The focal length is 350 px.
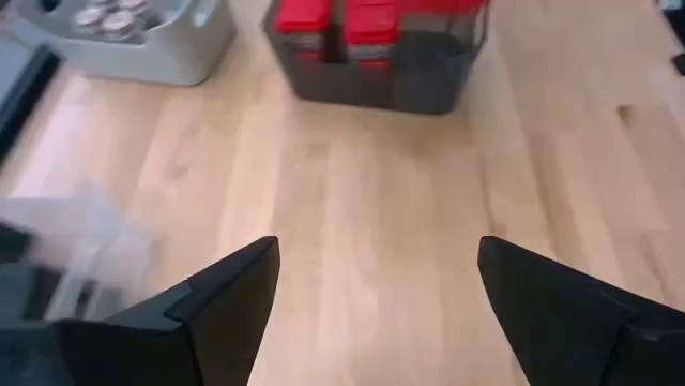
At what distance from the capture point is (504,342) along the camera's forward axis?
0.25 m

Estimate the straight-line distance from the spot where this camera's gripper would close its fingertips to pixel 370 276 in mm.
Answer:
175

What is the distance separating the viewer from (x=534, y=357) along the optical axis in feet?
0.26

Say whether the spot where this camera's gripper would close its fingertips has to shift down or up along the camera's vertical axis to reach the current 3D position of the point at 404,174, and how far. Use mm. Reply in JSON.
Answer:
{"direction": "up", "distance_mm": 40}

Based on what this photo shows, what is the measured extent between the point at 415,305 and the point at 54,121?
43.5cm

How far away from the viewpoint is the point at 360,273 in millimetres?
280

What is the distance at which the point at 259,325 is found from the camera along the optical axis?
9.1 cm

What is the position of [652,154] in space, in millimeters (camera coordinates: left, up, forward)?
(-278, 38, 310)

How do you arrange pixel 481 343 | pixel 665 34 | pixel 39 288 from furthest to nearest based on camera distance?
pixel 665 34 > pixel 481 343 > pixel 39 288

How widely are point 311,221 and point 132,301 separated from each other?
0.16 metres

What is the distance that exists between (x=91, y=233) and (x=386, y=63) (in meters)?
0.27

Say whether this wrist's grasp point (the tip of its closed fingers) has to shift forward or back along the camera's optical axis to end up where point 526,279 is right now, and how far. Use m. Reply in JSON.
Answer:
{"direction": "back", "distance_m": 0.028}

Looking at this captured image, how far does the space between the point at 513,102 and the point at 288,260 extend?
27.1cm

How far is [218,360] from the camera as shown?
0.230 feet

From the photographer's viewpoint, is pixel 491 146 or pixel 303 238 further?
pixel 491 146

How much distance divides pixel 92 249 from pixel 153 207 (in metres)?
0.09

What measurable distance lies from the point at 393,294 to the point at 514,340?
0.19m

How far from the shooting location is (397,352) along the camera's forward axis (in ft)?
0.82

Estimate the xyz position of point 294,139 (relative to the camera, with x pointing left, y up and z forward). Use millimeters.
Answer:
(51, 57, 349)

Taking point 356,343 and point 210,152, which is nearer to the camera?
point 356,343

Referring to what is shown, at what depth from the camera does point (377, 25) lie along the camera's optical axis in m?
0.29

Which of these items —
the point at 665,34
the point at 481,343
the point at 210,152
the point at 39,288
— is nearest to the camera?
the point at 39,288

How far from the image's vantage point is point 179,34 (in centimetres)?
33.9

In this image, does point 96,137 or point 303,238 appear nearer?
point 303,238

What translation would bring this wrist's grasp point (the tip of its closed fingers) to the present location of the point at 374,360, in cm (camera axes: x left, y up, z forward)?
(-1.1, -9.9, 14.0)

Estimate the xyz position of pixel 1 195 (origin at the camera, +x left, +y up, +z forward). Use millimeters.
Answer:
(344, 1, 344)

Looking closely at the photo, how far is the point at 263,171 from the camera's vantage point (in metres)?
0.33
